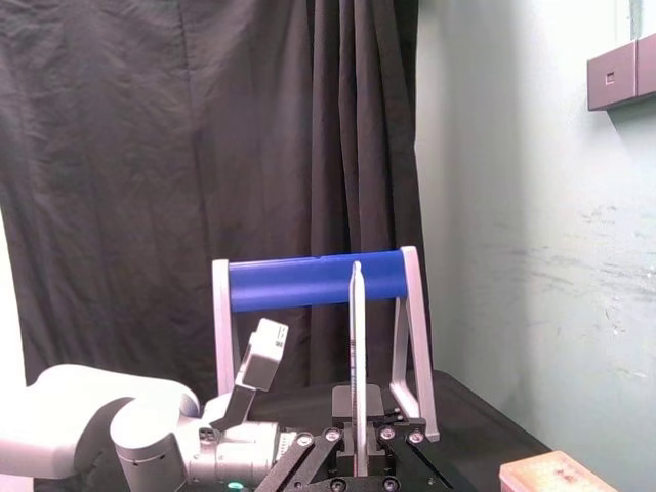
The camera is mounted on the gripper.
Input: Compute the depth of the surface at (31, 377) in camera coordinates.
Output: Close to 140 cm.
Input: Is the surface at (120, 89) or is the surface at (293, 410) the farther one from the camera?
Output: That's the surface at (120, 89).
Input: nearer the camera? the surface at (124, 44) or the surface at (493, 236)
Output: Looks like the surface at (493, 236).
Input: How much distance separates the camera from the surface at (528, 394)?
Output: Around 99 cm.
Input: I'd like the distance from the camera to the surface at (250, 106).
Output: That's 122 cm.
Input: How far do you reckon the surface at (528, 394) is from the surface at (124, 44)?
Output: The distance is about 152 cm.
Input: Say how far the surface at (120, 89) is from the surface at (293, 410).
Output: Approximately 113 cm.
